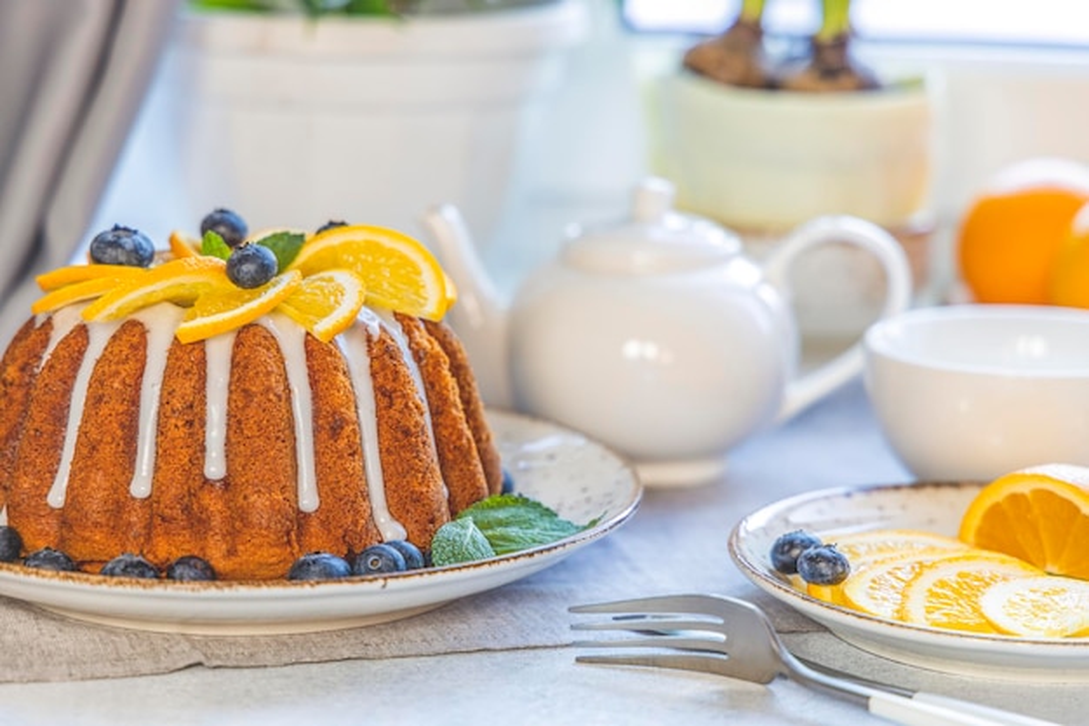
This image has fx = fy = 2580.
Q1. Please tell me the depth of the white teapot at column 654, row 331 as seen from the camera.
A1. Looks like 106.8cm.

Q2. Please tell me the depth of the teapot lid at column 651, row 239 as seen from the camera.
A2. Looks like 109.0cm.

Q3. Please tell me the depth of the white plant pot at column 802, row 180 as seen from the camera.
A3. Looks like 129.6cm.

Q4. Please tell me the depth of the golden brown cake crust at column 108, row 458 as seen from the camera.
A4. Looks like 91.6cm.

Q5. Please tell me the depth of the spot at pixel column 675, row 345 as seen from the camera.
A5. Looks like 106.8cm.

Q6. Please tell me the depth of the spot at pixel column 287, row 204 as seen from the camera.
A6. Looks like 122.1cm.

